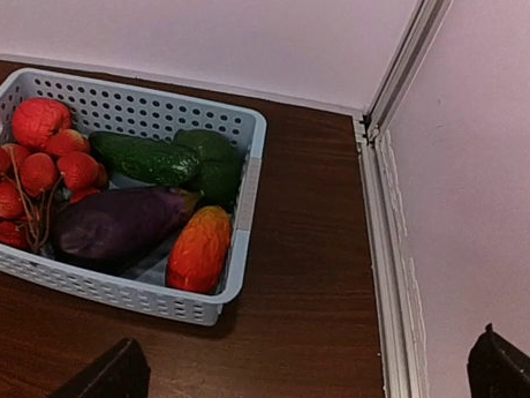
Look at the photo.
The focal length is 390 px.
Suppose someone pokes the purple eggplant so it slides right in the picture; does it go away from the centre or toward the centre of the frame?
toward the centre
If you slide a card upward over the picture from the bottom, which of the purple eggplant or the green cucumber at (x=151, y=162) disappears later?
the green cucumber
